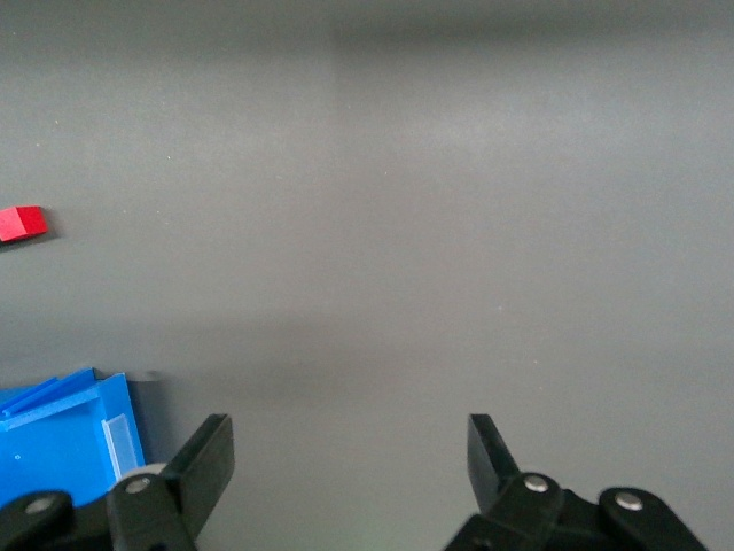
Question: Which sits closer to the camera, the blue bin at <57, 442> or the red cube at <21, 224>, in this frame?
Answer: the red cube

Question: How far apart are the surface at <708, 458> and the blue bin at <57, 442> in real space, point to point?
Answer: 90.0 centimetres

Question: Depth of the surface at <461, 484> from the viewer?
Answer: 61.4 centimetres

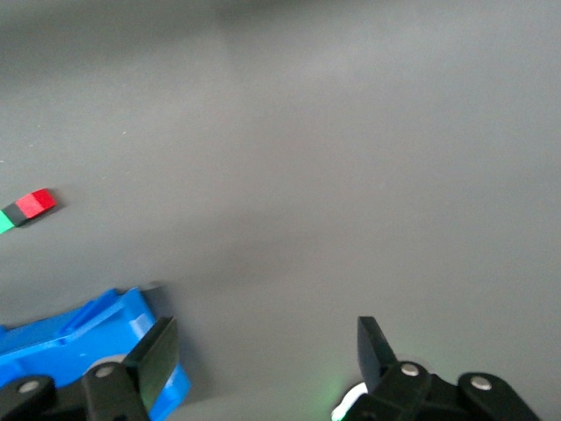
Question: Which sits closer to the camera, the surface at <276, 29> or the surface at <295, 203>, in this frame?
Answer: the surface at <276, 29>

Question: How far apart are the surface at <353, 323> and the red cube at <35, 203> in real space, point to point?
Answer: 63.6 centimetres

Question: Depth of the red cube at <35, 203> from the viewer?
Answer: 59.1 centimetres

